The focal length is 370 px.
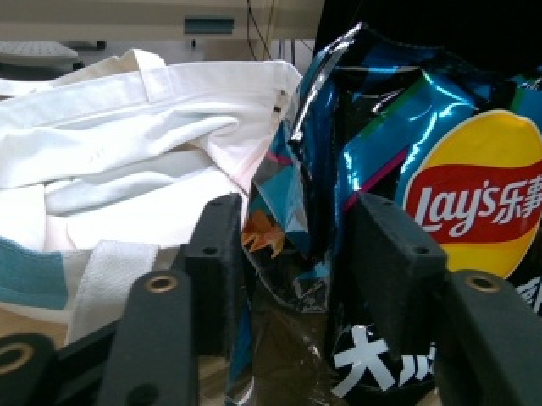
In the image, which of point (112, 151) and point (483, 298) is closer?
point (483, 298)

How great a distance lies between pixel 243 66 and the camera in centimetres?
33.4

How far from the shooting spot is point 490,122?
0.115m

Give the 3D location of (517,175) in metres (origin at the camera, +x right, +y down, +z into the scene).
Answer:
(0.091, -0.010, 0.139)

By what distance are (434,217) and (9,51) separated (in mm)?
1841

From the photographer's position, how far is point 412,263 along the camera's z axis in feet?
0.241

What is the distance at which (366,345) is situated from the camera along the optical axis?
0.107 m

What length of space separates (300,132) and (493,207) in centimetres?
7.6

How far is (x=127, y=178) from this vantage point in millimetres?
315

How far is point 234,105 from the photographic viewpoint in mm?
349

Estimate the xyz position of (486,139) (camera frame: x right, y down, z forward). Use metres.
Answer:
(0.067, -0.020, 0.116)

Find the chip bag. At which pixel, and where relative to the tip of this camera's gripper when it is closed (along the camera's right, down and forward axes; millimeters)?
(459,185), offset (55, -12, 8)

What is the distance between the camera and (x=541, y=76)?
125 mm

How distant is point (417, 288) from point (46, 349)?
6.7cm

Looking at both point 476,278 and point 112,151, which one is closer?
point 476,278

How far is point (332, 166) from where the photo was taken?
10.3 cm

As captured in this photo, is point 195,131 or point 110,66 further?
point 110,66

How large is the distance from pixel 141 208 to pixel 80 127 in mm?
91
